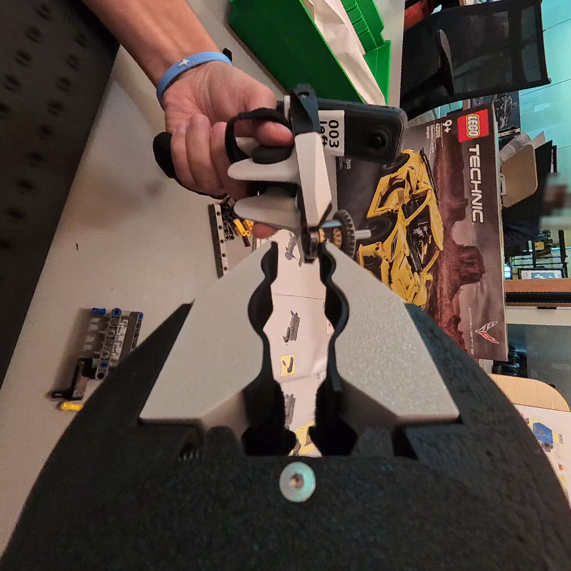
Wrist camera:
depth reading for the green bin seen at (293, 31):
0.36 m
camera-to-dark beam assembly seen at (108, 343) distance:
0.25 m
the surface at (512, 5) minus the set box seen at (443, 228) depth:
0.67 m
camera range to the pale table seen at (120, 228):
0.28 m
